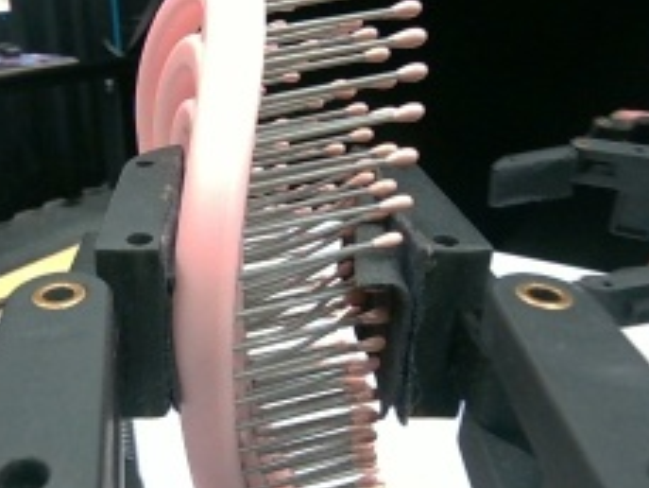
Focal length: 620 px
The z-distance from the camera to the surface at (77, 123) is 2350 millimetres.
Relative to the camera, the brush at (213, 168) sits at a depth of 83 millimetres.
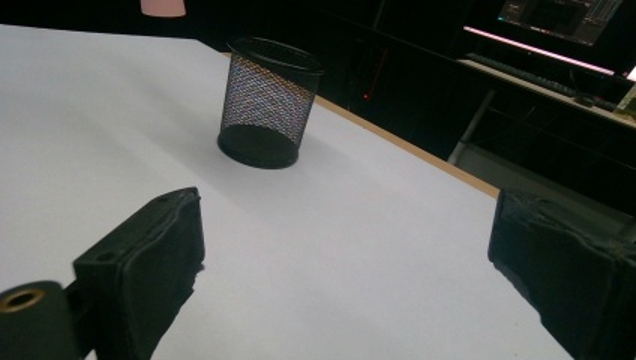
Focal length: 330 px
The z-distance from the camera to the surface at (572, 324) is 65 millimetres.
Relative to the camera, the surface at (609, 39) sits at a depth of 1207 millimetres.
